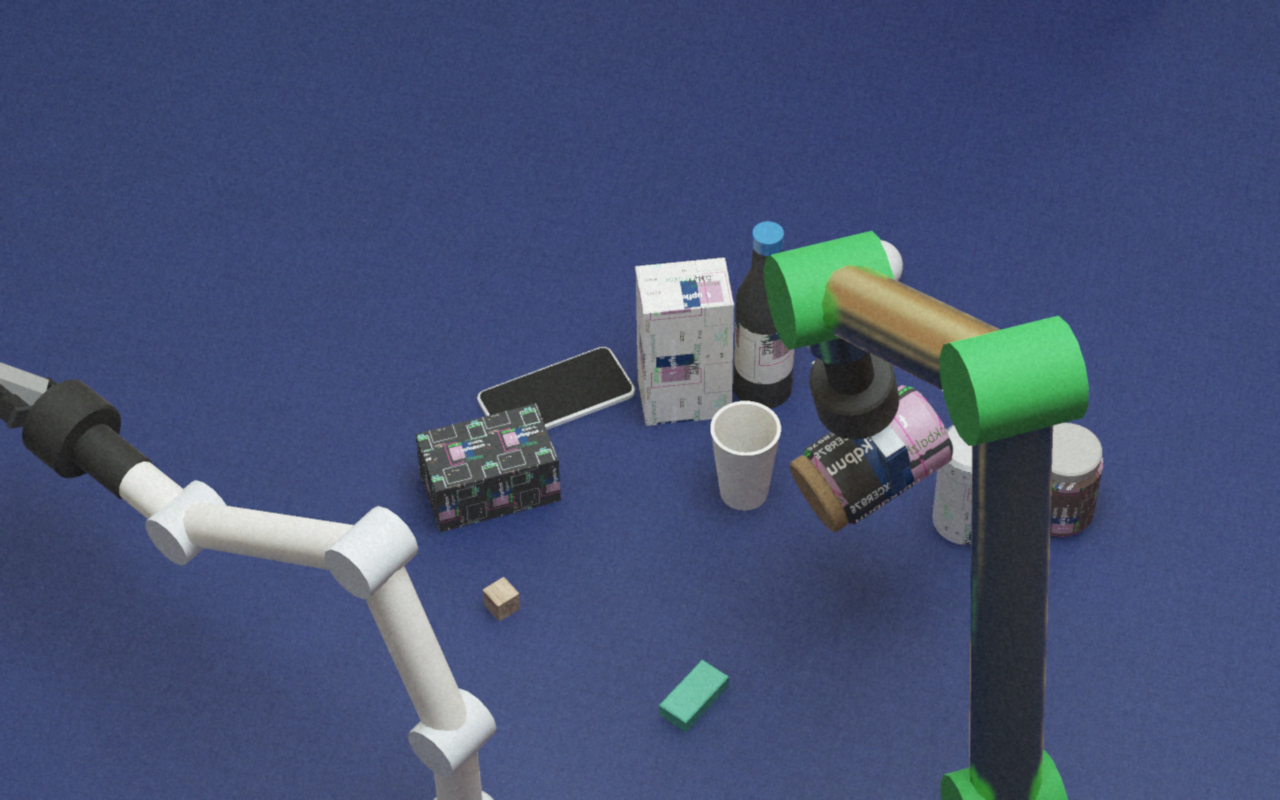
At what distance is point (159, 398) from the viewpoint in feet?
9.366

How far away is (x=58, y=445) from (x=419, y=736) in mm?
433

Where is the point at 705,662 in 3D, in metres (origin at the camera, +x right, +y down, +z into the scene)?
(0.062, 0.248, 2.610)

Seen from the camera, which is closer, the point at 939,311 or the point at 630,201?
the point at 939,311

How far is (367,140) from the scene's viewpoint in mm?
3097

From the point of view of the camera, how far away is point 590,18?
322.3 cm

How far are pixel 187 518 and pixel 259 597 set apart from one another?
0.913 feet

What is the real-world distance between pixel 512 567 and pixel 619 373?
0.265m

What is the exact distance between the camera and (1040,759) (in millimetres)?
2299

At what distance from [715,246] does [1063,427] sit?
1.593 feet

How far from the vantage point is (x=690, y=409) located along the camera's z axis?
9.222 feet

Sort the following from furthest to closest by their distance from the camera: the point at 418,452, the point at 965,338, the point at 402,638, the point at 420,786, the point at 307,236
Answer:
the point at 307,236 > the point at 418,452 > the point at 420,786 > the point at 402,638 > the point at 965,338

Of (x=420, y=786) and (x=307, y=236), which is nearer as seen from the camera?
(x=420, y=786)

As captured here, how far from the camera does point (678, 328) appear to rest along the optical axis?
2714 millimetres

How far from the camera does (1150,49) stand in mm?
3177

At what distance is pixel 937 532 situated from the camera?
273.0 centimetres

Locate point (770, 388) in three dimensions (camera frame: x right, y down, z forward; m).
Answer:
(0.133, -0.012, 2.811)
